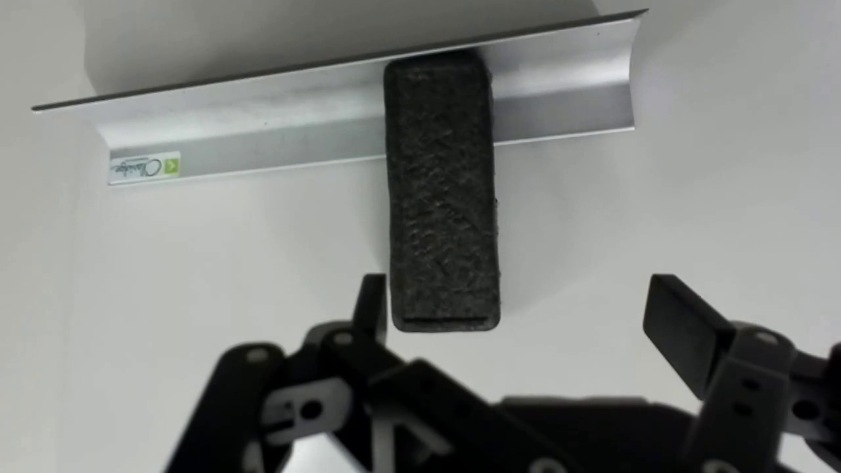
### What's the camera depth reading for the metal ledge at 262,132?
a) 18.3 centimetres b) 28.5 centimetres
b

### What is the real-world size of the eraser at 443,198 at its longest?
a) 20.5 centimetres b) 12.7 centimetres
b

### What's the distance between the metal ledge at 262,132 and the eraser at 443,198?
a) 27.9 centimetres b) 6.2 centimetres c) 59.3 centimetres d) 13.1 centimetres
d

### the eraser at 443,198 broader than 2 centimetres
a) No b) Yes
b

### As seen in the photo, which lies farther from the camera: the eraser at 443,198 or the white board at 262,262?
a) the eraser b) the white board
b

